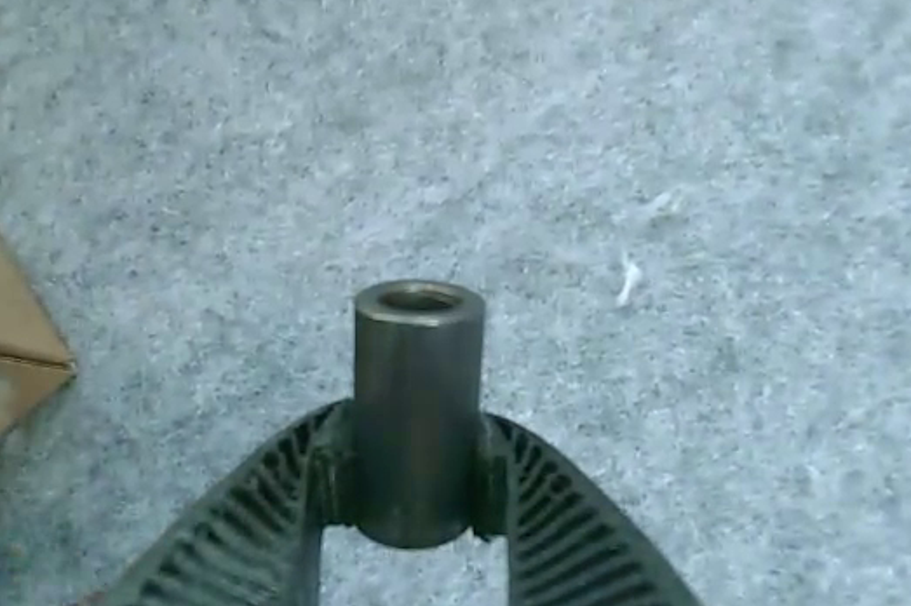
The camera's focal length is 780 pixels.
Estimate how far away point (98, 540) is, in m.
0.196
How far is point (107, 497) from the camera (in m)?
0.198
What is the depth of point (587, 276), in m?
0.185
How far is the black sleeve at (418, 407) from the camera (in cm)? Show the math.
Actual span ~ 3.9 cm
Opposite edges: (417, 547), (420, 281)
Span in pixels = sqrt((420 - 417)**2 + (547 - 281)**2) = 266 px
Distance from the camera = focal length * actual span / span in pixels = 780 * 3.9 / 266 = 11.4 cm
